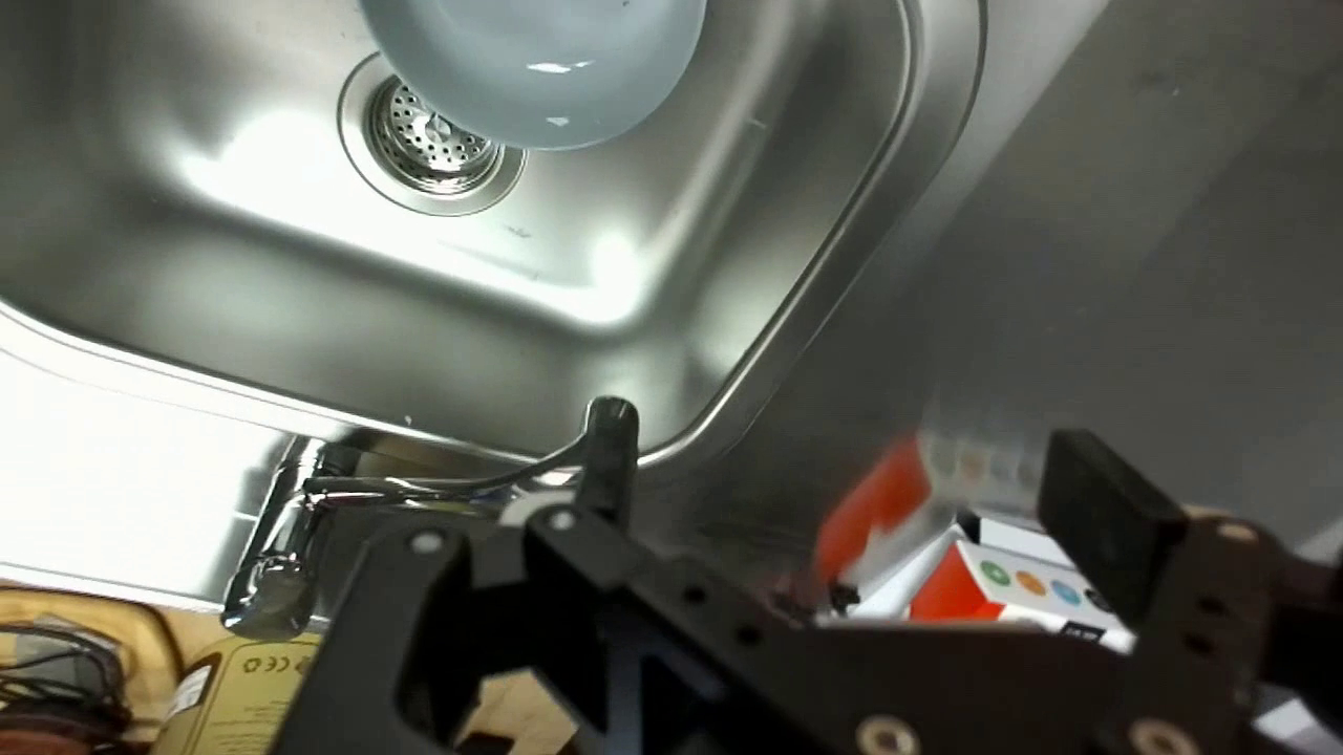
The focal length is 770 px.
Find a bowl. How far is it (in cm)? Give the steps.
Position in the image: (555, 74)
Opposite edges: (398, 75), (682, 75)
Span in pixels = 682 - 398 = 284 px
True span ~ 16.8 cm
Distance = focal length * true span / span in pixels = 770 * 16.8 / 284 = 45.5 cm
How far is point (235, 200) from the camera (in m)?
0.530
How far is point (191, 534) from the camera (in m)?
0.541
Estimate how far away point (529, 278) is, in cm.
60.4
